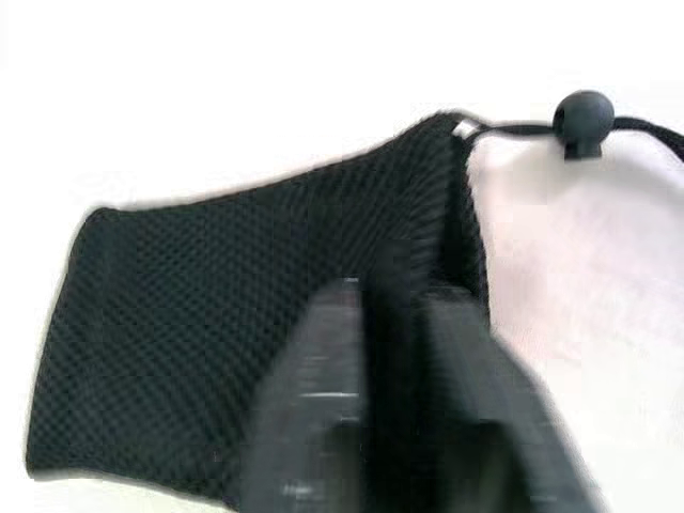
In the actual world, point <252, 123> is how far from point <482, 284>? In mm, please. Roughly 112 millimeters
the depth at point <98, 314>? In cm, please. Roughly 12.1 centimeters
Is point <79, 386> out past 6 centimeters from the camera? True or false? True
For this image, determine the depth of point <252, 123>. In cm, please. Roughly 16.6 centimeters
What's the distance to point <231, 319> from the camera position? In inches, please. Roughly 4.1 inches
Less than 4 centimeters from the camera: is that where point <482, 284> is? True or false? False
